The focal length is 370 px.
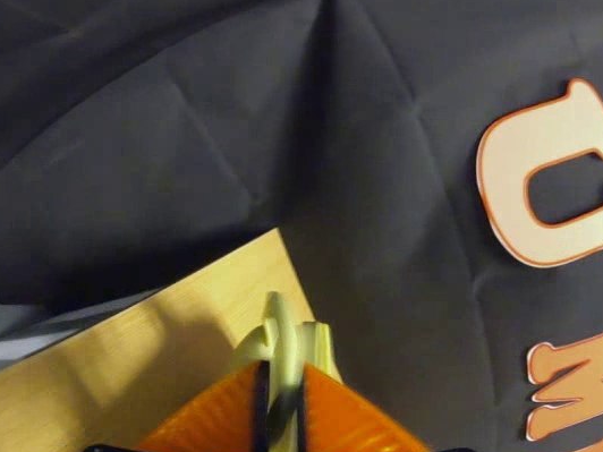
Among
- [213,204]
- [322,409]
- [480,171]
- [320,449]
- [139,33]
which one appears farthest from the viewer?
[213,204]

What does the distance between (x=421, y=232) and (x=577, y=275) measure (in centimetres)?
34.6

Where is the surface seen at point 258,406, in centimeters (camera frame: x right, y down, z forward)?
(-1.4, 7.0, 10.8)

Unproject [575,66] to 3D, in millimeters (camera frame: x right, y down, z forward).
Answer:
(535, -335, 482)

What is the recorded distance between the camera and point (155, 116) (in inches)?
26.16

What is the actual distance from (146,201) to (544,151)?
81.6 cm

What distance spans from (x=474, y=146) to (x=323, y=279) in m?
0.429

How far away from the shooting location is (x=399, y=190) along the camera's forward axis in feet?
2.180

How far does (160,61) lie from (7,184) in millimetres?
504

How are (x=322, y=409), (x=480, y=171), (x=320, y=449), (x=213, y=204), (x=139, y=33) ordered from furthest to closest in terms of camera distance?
1. (x=213, y=204)
2. (x=480, y=171)
3. (x=139, y=33)
4. (x=322, y=409)
5. (x=320, y=449)

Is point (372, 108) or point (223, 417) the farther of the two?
point (372, 108)

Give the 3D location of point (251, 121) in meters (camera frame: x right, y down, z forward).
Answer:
(-0.100, -0.237, 0.693)

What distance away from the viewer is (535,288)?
59.2 cm

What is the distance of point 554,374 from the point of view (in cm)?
58.9

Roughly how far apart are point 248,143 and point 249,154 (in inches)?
1.06

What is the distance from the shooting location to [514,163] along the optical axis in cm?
57.2

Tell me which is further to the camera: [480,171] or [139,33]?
[480,171]

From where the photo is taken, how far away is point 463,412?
0.690m

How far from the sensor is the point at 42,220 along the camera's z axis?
715 millimetres

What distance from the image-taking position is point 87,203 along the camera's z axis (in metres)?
0.720

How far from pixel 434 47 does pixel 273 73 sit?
1.058 feet

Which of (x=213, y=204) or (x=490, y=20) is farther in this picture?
(x=213, y=204)

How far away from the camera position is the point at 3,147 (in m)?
0.569
